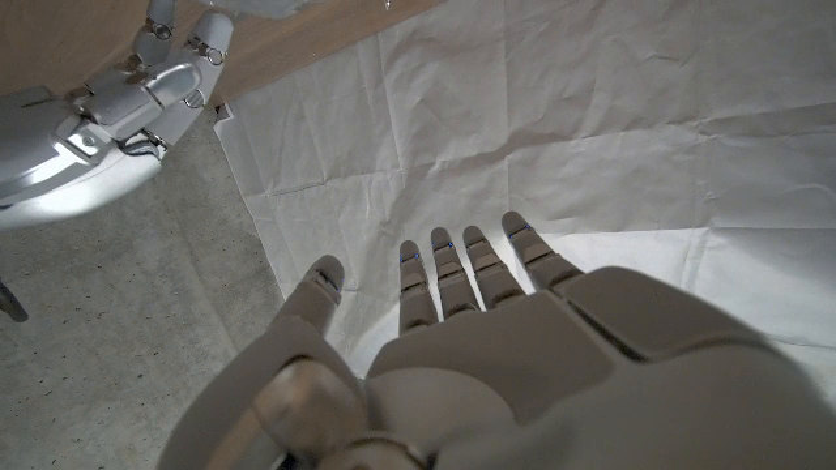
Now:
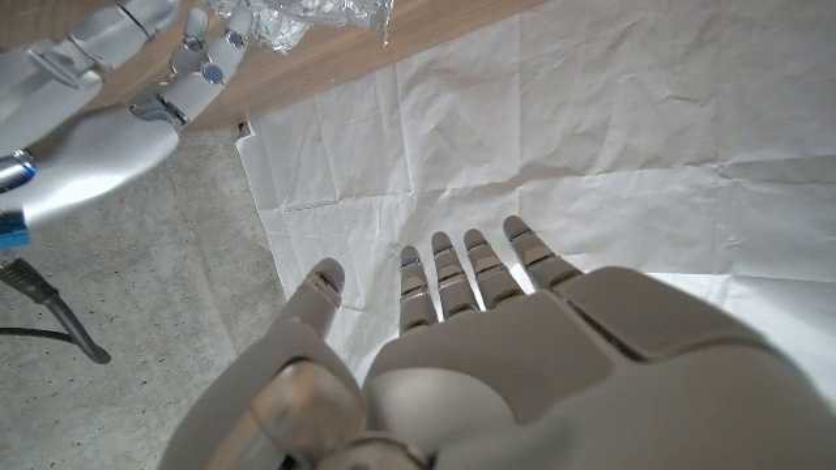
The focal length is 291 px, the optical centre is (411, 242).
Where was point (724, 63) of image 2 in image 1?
[704, 20]
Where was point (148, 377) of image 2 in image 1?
[143, 371]
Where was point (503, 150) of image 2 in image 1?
[491, 120]
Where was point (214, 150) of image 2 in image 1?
[192, 136]
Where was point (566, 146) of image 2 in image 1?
[552, 112]
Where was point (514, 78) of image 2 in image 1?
[499, 45]
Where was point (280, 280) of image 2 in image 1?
[270, 266]
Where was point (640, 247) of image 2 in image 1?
[625, 207]
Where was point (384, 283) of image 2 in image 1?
[378, 262]
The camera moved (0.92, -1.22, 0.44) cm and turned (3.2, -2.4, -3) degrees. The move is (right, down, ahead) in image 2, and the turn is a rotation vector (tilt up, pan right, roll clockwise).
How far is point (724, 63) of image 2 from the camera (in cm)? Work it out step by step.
In image 1: (704, 20)
Lens distortion: small, but non-square pixels can throw off triangulation
Depth ≈ 34.2 cm
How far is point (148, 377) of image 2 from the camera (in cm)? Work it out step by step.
In image 1: (143, 371)
Lens distortion: small, but non-square pixels can throw off triangulation
Depth ≈ 74.8 cm
